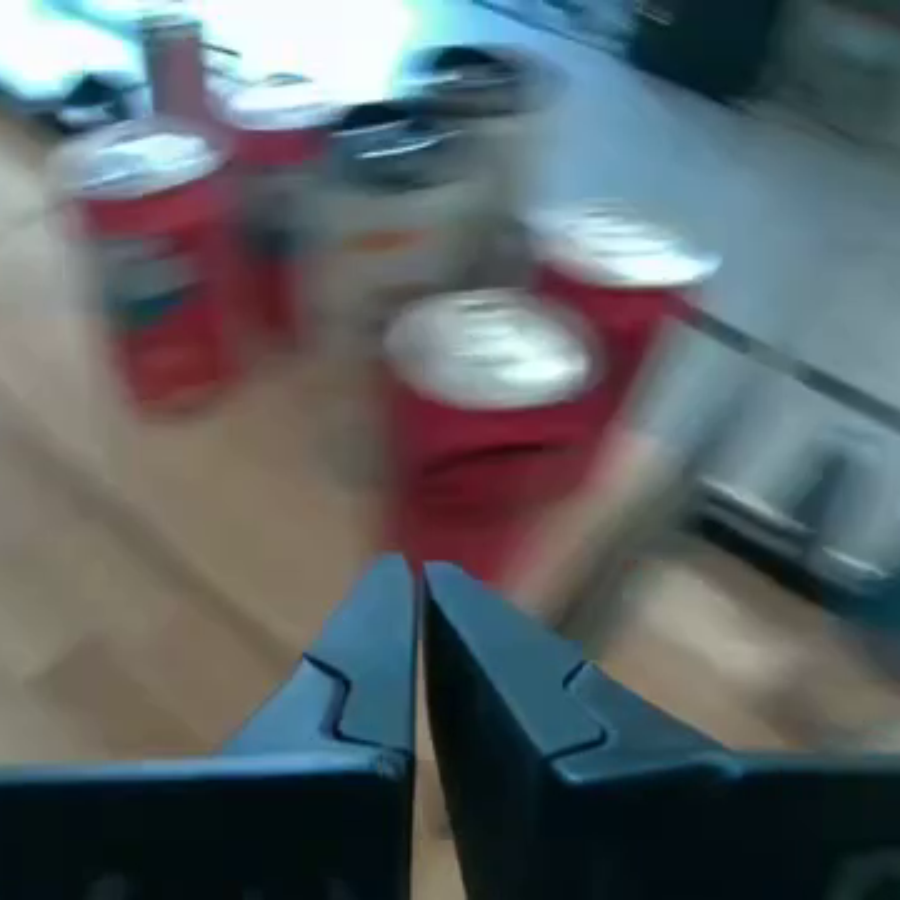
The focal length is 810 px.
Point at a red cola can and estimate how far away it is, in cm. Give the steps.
Position in the image: (623, 271)
Edge pixels: (534, 253), (656, 337)
Span in the image = √((656 − 534)² + (337 − 253)²) = 148 px
Actual span ≈ 5.1 cm
Distance from the camera = focal length × actual span / span in the image = 810 × 5.1 / 148 = 27.9 cm
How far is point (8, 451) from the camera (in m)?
0.432
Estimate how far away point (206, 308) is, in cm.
35.8
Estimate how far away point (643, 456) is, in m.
0.391
